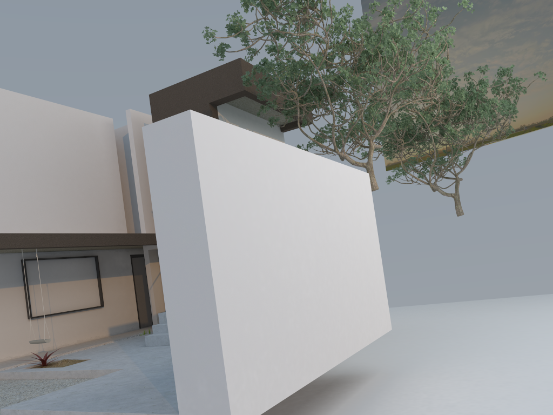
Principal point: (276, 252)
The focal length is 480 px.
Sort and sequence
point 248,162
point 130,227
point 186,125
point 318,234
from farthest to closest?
point 130,227, point 318,234, point 248,162, point 186,125

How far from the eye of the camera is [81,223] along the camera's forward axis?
1172 cm

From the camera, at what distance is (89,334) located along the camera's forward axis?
452 inches

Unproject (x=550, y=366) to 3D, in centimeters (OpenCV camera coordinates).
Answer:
(360, 150, 627)

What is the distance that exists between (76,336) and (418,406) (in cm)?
851

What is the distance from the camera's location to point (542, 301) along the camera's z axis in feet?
40.4

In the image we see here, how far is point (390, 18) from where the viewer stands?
7679mm

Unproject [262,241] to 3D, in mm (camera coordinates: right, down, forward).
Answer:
(-120, -94, 4145)

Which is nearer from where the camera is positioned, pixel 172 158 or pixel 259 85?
pixel 172 158

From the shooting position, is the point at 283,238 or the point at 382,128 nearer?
the point at 283,238

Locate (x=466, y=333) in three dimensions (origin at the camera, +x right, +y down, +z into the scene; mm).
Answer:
(3763, 1596, 9451)

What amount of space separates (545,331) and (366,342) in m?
4.44

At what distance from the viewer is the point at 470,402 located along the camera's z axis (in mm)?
5276

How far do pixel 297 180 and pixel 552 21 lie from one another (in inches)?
659

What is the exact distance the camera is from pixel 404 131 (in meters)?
13.6

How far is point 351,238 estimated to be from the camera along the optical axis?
611 cm

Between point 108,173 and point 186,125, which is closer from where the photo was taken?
point 186,125

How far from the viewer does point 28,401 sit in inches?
195

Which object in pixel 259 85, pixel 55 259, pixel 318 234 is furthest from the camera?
pixel 55 259

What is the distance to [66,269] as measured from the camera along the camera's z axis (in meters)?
11.1

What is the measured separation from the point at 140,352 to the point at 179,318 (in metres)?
4.41

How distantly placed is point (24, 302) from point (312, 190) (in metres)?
7.78

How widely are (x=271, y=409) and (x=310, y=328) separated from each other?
1869 millimetres
